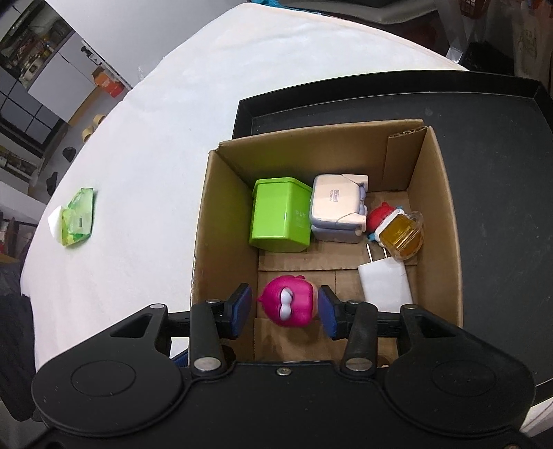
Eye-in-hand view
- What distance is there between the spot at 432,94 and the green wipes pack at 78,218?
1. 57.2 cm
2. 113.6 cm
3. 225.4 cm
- 1
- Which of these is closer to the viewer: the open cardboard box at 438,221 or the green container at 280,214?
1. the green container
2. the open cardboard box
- 2
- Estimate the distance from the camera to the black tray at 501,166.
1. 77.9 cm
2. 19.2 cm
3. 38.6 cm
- 2
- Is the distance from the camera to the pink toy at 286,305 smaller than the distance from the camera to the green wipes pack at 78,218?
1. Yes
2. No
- 1
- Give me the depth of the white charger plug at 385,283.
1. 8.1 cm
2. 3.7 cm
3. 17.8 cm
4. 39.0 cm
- 3
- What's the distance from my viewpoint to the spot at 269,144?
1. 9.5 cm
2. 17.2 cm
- 2
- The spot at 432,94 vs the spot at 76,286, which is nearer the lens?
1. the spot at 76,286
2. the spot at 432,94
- 2
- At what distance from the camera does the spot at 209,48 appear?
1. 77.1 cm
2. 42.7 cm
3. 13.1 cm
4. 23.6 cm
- 2
